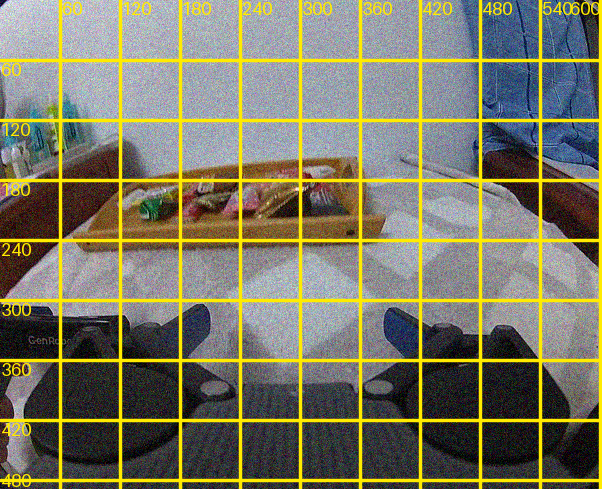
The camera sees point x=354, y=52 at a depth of 0.539 m.
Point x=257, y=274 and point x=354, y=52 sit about 0.578 m from each other.
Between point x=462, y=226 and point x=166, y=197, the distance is 0.362 m.
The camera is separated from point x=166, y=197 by 0.335 m.
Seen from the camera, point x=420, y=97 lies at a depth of 0.576 m.
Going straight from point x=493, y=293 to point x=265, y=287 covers 0.188 m.
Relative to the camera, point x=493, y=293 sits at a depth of 0.185 m.
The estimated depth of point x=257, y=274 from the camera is 0.235 m.
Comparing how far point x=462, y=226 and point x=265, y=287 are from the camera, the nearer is point x=265, y=287.
